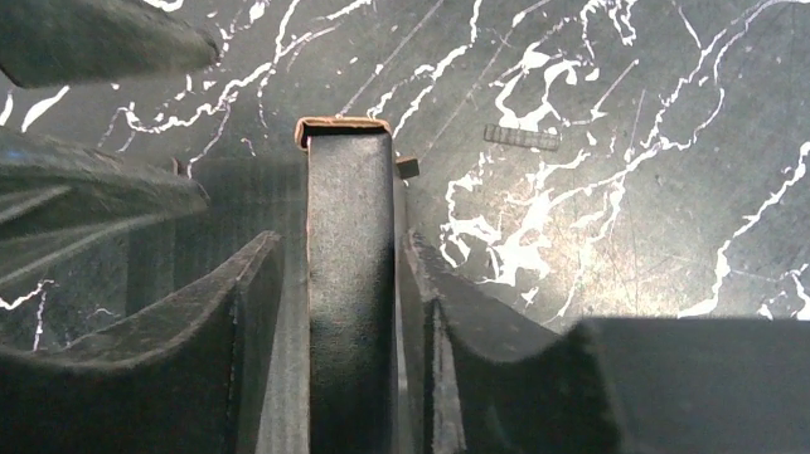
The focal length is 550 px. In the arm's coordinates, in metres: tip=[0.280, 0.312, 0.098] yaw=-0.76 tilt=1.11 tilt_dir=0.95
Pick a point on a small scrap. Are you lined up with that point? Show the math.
Small scrap: pixel (512, 136)
Where the gripper would land if it went straight down: (337, 243)
Gap right in the picture ~ 0.049 m
Gap up in the picture ~ 0.050 m
Picture right, in the arm's axes = (cos(yaw), sin(yaw)) = (cos(-0.76), sin(-0.76)) = (0.725, -0.689)
Picture up, in the arm's axes = (-sin(yaw), cos(yaw)) = (0.689, 0.725)
Move = gap right * picture right + gap up * picture up = 0.049 * (0.725, -0.689) + 0.050 * (0.689, 0.725) = (0.070, 0.002) m
Target = tip + move = (0.280, 0.312) + (0.070, 0.002) = (0.350, 0.314) m
Length of the move = sqrt(0.070**2 + 0.002**2) = 0.070 m
Lined up (within 0.02 m)? 0.070 >= 0.02, so no
